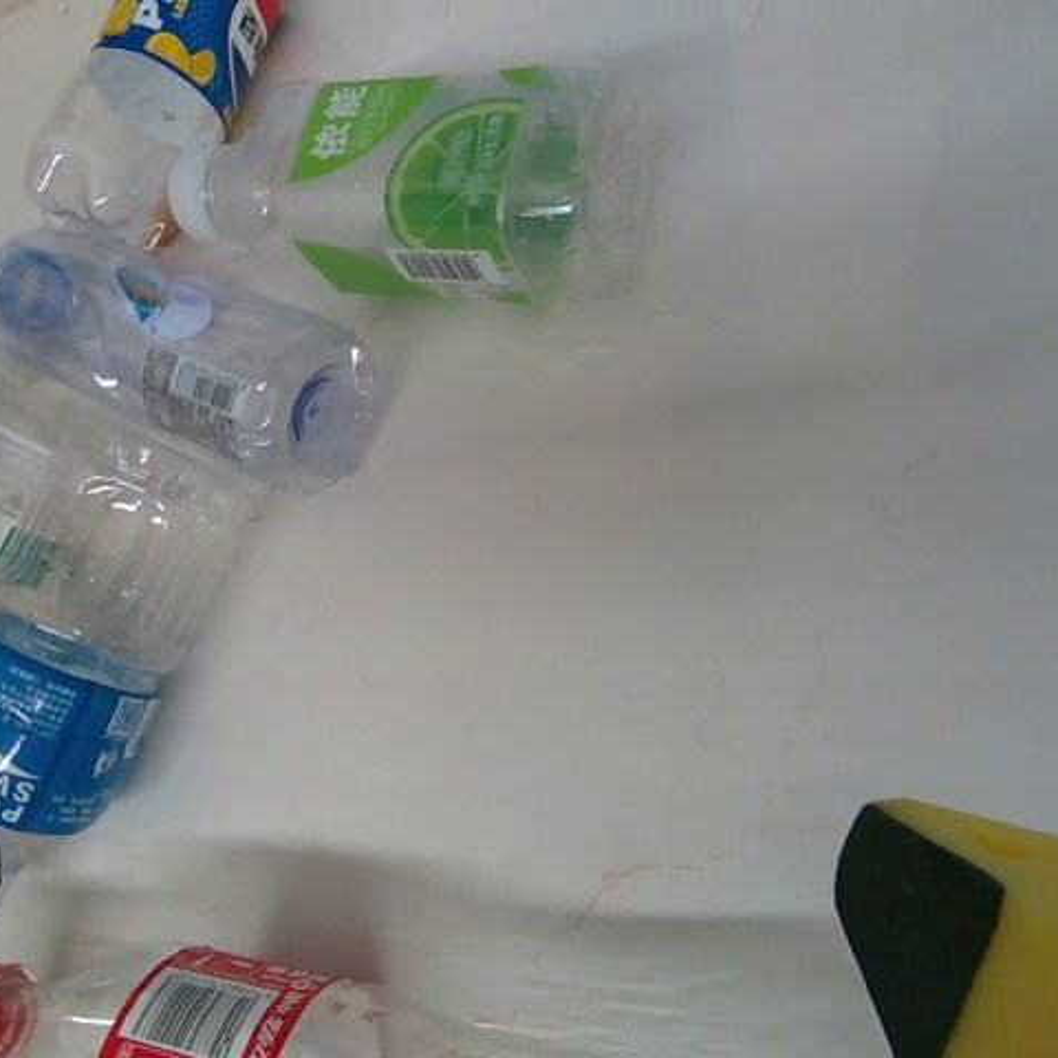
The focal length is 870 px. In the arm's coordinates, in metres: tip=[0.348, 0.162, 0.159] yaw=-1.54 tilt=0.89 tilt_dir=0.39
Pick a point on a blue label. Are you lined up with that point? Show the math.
Blue label: pixel (36, 739)
Where the gripper would land if lowered straight down: (642, 843)
Offset right in the picture ≈ -0.154 m
Offset up in the picture ≈ 0.026 m
Picture right, in the arm's axes = (cos(yaw), sin(yaw)) = (cos(-1.54), sin(-1.54)) = (0.031, -1.000)
Picture up, in the arm's axes = (-sin(yaw), cos(yaw)) = (1.000, 0.031)
Move = offset right × picture right + offset up × picture up = -0.154 × (0.031, -1.000) + 0.026 × (1.000, 0.031) = (0.021, 0.155) m
New position = tip + move = (0.348, 0.162) + (0.021, 0.155) = (0.369, 0.317) m
Distance to move = √(0.021² + 0.155²) = 0.156 m
Lined up (within 0.02 m)? 0.156 ≥ 0.02, so no
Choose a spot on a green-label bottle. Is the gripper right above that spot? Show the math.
Green-label bottle: pixel (441, 186)
Where the gripper would land if lowered straight down: (642, 843)
Offset right in the picture ≈ -0.030 m
Offset up in the picture ≈ 0.171 m
Picture right, in the arm's axes = (cos(yaw), sin(yaw)) = (cos(-1.54), sin(-1.54)) = (0.031, -1.000)
Picture up, in the arm's axes = (-sin(yaw), cos(yaw)) = (1.000, 0.031)
Move = offset right × picture right + offset up × picture up = -0.030 × (0.031, -1.000) + 0.171 × (1.000, 0.031) = (0.170, 0.035) m
New position = tip + move = (0.348, 0.162) + (0.170, 0.035) = (0.518, 0.197) m
Distance to move = √(0.170² + 0.035²) = 0.174 m
Lined up (within 0.02 m)? 0.174 ≥ 0.02, so no
